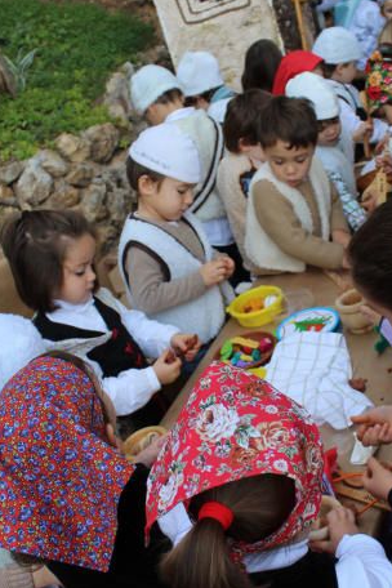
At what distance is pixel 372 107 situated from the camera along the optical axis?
13.2ft

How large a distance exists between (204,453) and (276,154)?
200 cm

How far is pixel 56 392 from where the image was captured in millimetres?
1741

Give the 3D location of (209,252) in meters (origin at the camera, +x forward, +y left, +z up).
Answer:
(3.19, -0.07, 0.21)

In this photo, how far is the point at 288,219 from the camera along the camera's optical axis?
3.01 m

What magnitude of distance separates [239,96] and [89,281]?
1655 mm

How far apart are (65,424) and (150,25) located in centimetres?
744

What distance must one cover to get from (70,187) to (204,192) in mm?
2298

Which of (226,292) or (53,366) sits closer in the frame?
(53,366)

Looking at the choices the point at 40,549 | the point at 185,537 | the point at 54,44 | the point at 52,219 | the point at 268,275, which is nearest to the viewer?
the point at 185,537

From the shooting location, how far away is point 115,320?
2.74 m

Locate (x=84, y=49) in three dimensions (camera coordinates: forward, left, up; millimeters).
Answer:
(7314, 1271, 2794)

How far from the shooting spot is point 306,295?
2864mm

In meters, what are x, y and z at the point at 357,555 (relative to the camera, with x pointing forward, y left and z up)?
(1.49, -0.38, -0.61)

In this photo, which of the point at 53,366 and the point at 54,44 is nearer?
the point at 53,366

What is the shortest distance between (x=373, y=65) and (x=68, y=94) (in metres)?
3.88

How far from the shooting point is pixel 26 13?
25.5 ft

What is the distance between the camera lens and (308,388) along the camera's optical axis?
2174 millimetres

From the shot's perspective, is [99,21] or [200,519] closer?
[200,519]

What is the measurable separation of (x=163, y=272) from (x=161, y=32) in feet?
19.9

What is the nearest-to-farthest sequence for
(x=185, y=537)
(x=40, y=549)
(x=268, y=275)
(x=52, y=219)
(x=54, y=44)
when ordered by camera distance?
1. (x=185, y=537)
2. (x=40, y=549)
3. (x=52, y=219)
4. (x=268, y=275)
5. (x=54, y=44)

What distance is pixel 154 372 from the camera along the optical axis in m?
2.58

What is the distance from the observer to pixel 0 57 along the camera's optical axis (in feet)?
21.5
